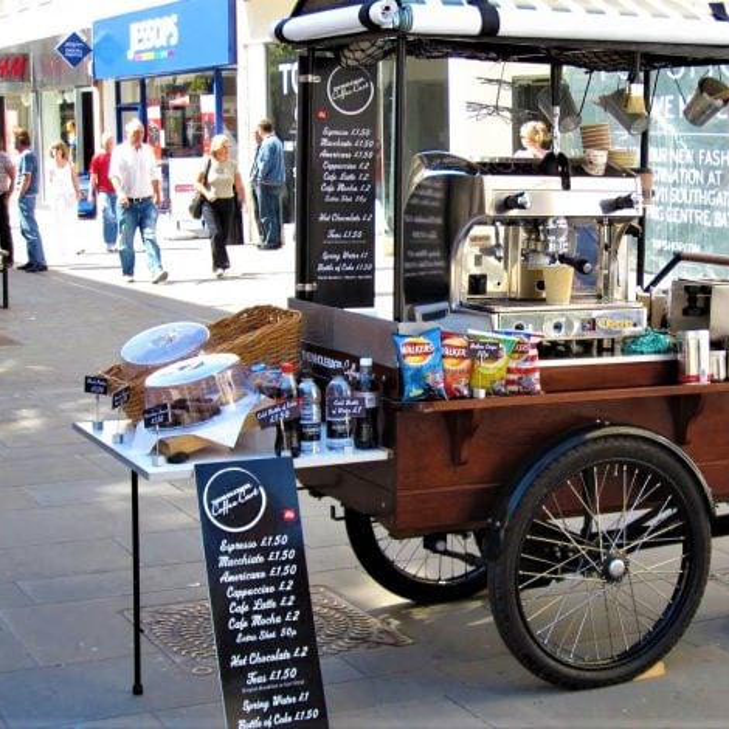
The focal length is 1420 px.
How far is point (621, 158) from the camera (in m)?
5.125
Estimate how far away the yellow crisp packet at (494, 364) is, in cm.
436.7
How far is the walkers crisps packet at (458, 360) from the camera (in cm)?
434.0
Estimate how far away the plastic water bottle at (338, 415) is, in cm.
432.4
